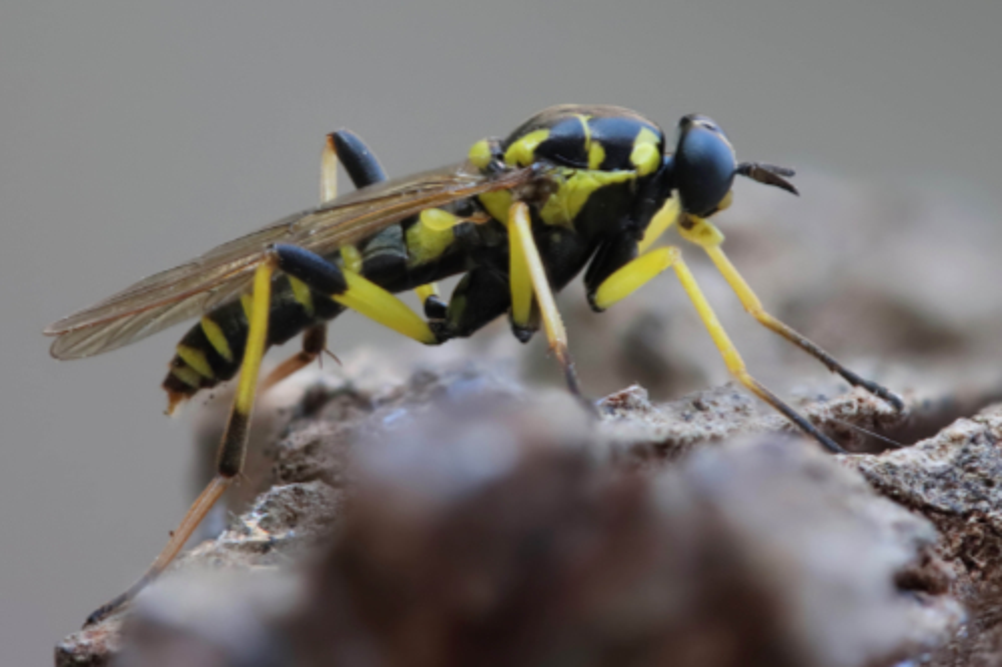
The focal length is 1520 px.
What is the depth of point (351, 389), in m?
0.028
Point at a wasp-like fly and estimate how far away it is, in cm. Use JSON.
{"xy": [437, 237], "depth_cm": 2.7}
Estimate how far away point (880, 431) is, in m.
0.022
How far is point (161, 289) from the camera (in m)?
0.025
